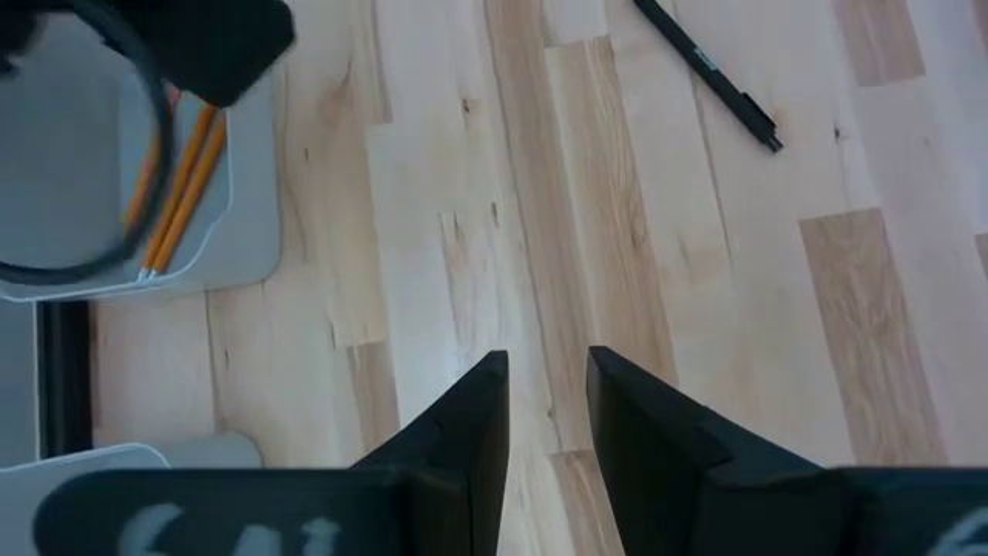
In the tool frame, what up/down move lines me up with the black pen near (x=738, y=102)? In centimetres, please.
up 5.6cm
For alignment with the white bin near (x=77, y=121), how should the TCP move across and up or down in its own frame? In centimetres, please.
left 30.2cm and up 4.4cm
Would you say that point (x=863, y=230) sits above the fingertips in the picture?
yes
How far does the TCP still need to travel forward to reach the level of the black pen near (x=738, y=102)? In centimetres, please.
22.9cm
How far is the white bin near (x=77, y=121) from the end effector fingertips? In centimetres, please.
40.3cm
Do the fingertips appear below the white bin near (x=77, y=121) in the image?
yes
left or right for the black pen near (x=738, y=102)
right
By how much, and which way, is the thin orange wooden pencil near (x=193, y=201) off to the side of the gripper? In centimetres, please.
left 23.0cm
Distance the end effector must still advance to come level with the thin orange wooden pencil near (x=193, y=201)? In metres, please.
0.257m
